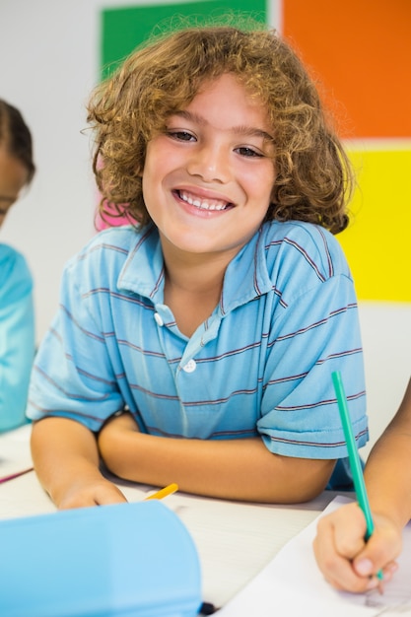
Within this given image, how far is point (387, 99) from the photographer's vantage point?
4.43ft

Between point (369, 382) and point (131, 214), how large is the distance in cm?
63

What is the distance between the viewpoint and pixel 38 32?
1.58m

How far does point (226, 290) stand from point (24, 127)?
677 mm

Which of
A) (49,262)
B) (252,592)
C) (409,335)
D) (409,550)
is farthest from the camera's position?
(49,262)

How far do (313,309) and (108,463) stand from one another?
0.28 metres

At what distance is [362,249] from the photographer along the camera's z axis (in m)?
1.38

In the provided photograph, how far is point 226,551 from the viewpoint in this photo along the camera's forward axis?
577 mm

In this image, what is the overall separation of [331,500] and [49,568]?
1.36 feet

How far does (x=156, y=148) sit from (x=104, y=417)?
32 cm

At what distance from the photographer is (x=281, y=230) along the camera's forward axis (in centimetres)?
84

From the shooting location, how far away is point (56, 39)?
1564 mm

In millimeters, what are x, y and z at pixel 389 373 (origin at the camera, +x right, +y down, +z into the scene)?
(340, 119, 1352)

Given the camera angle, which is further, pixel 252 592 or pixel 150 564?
pixel 252 592

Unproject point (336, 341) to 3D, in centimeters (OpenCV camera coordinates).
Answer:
(13, 3, 75)

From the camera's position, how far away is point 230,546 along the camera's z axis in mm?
588

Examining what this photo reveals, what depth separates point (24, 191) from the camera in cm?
151

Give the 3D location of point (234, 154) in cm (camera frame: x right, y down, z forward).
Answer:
(3, -16, 78)

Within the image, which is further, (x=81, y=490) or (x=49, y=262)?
(x=49, y=262)

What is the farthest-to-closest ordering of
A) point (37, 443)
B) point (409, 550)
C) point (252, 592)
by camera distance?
1. point (37, 443)
2. point (409, 550)
3. point (252, 592)

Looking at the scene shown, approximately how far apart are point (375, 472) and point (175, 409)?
279mm

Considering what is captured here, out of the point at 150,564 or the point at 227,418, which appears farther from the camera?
the point at 227,418

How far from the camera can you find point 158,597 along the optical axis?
388 mm
